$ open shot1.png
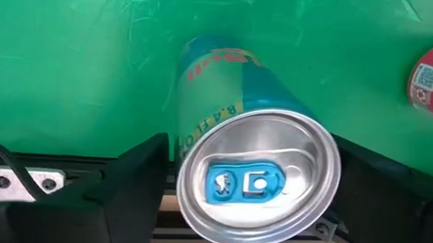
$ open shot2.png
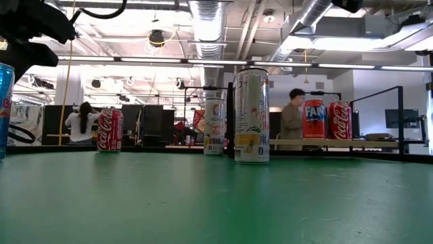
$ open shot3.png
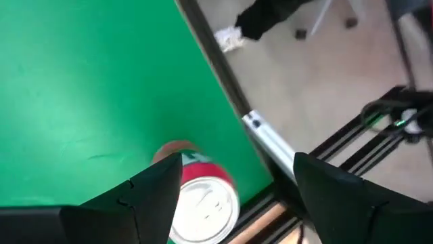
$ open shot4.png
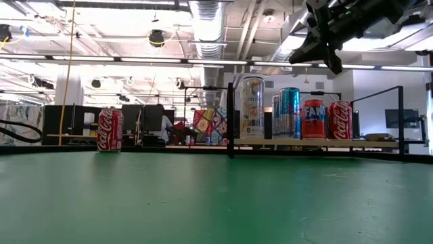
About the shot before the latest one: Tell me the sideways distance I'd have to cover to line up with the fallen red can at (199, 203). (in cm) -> Should be 2.6 cm to the left.
